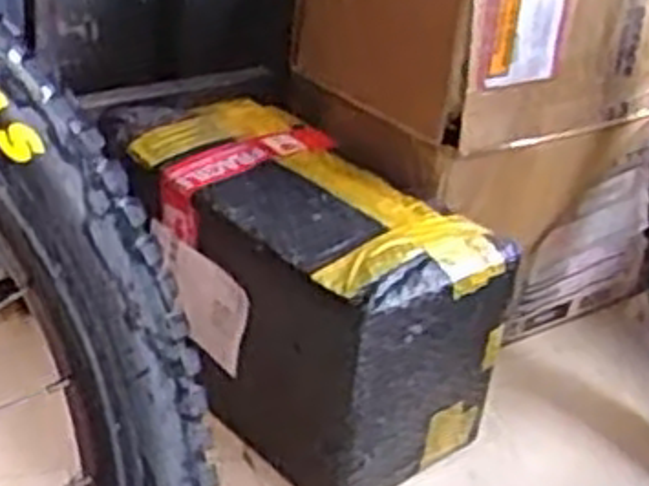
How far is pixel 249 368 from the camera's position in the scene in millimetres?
1017

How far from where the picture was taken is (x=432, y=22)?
40.85 inches

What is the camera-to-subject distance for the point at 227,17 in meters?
1.37

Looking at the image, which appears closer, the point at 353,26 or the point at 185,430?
the point at 185,430

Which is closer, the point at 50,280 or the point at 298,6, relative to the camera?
the point at 50,280

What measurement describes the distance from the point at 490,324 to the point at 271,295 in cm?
21.2

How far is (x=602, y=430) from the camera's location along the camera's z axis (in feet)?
3.81

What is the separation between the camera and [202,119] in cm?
112.0

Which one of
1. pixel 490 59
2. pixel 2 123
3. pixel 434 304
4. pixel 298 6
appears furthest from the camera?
pixel 298 6

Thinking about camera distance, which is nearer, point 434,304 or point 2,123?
point 2,123

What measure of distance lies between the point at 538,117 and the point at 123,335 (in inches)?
24.03

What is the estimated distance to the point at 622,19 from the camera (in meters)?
1.11

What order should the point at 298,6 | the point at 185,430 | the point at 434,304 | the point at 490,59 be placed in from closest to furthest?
the point at 185,430
the point at 434,304
the point at 490,59
the point at 298,6

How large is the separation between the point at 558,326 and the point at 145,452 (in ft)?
2.52

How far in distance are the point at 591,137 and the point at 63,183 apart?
0.77 m

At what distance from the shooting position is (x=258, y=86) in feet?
4.03

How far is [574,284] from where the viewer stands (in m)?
1.25

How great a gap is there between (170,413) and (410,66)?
56.5 cm

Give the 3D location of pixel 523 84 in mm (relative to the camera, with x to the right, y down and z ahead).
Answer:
(182, -144, 1043)

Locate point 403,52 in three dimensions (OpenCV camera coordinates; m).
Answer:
(0.074, -0.179, 1.071)

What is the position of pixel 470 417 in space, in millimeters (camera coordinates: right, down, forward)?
(137, 164, 1061)

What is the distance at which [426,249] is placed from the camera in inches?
38.89

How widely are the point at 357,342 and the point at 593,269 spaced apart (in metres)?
0.41
